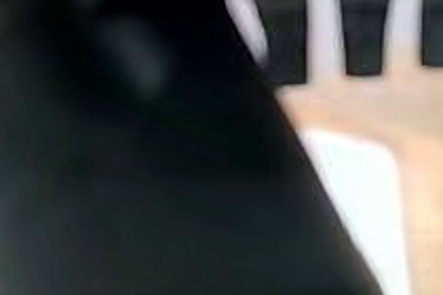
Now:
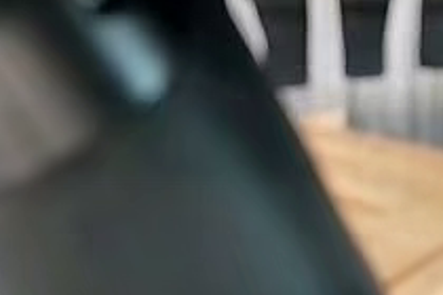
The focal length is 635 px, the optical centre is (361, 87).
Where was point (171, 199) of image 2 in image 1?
on the gripper
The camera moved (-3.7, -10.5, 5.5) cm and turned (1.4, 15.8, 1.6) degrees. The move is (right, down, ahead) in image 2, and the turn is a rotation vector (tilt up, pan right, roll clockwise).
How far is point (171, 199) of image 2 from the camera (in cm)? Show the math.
In image 1: it moves with the camera, so can't triangulate
Depth ≈ 4.5 cm
